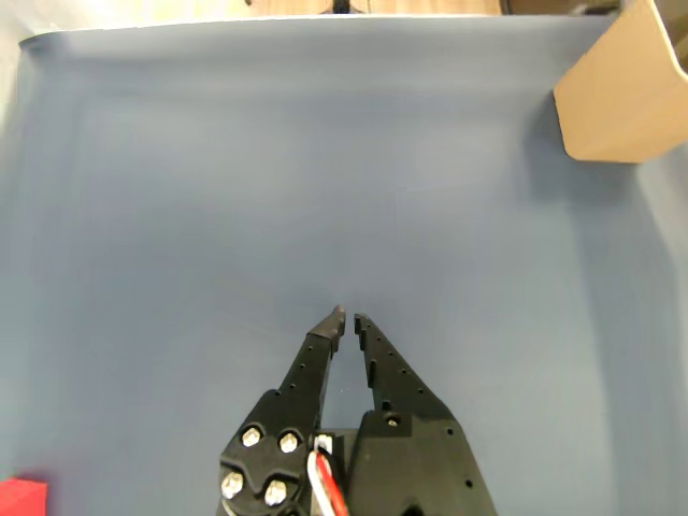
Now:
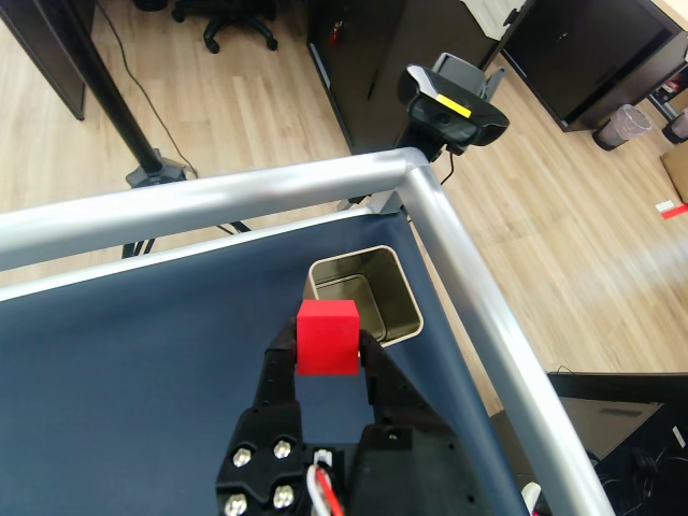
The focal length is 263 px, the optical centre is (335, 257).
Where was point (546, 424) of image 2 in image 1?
out of view
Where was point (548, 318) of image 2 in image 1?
out of view
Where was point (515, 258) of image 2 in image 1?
out of view
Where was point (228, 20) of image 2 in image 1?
out of view
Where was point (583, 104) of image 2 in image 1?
out of view
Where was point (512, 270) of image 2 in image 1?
out of view
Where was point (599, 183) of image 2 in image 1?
out of view
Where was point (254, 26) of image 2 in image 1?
out of view
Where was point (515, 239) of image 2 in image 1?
out of view
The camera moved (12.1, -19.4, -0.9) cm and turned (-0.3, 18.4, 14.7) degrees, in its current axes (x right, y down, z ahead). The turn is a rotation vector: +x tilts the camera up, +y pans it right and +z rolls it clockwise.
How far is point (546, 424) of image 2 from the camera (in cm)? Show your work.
Match in image 1: out of view, so can't triangulate
Estimated depth ≈ 19.0 cm
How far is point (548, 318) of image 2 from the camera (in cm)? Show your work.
Match in image 1: out of view, so can't triangulate
Estimated depth ≈ 107.8 cm
